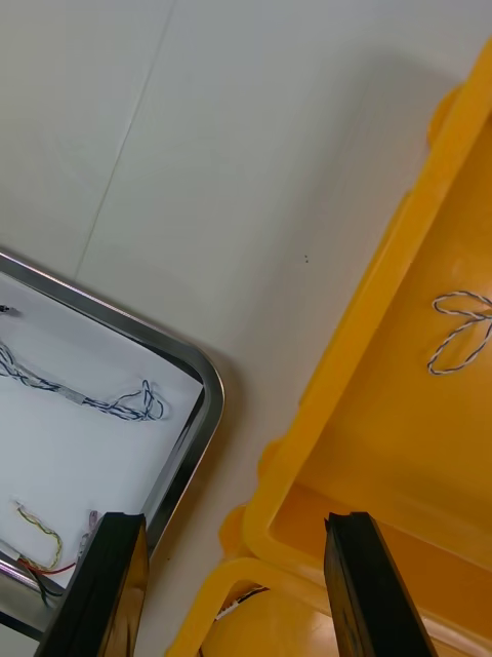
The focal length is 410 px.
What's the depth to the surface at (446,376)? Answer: Approximately 26.8 cm.
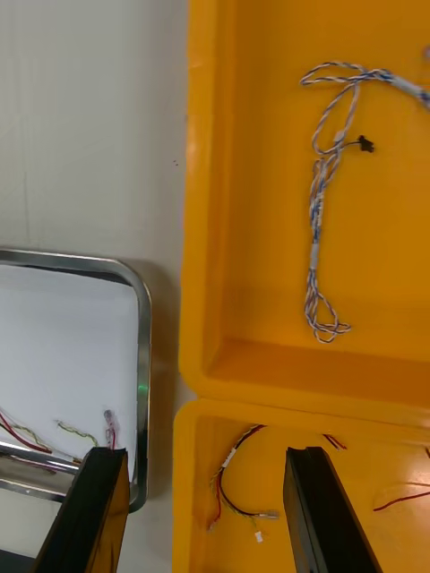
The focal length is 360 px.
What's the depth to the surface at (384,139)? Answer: Approximately 25.1 cm.
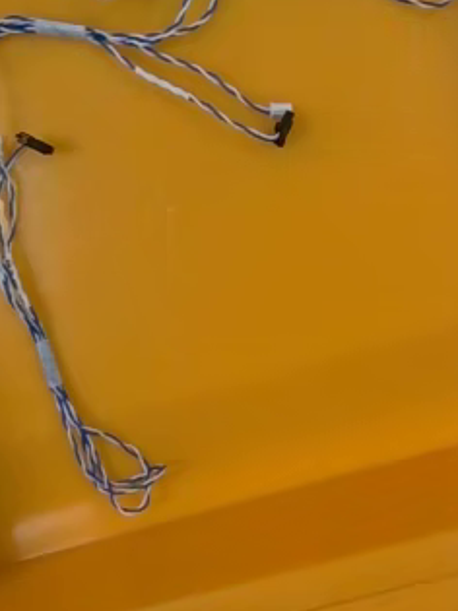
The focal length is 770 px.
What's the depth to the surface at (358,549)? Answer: Approximately 25.6 cm.
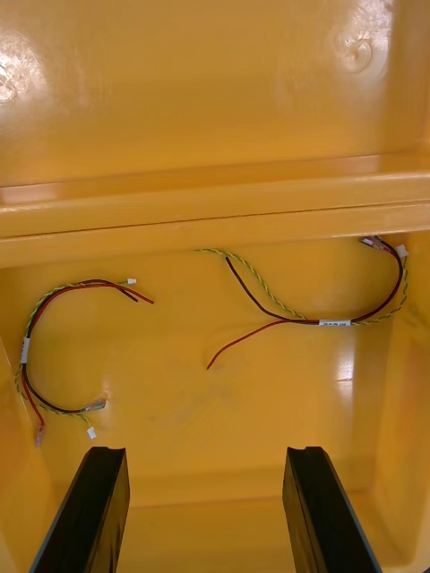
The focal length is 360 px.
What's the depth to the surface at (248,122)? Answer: Approximately 21.5 cm.
